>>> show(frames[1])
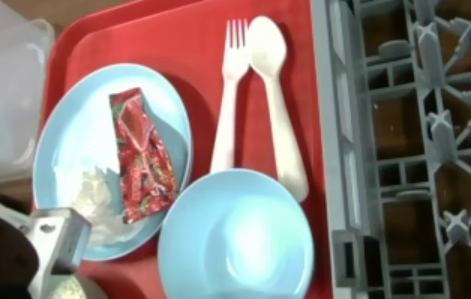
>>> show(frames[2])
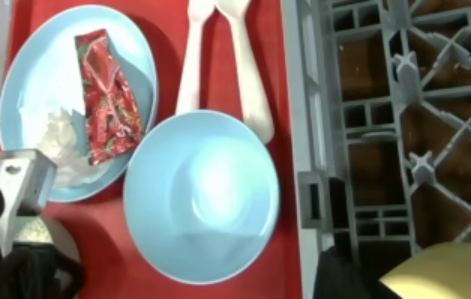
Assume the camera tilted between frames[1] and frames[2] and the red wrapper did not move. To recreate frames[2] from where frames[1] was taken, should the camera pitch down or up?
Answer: Down.
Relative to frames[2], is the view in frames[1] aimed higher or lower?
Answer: Higher.
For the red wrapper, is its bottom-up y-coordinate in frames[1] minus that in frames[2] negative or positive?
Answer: Negative.
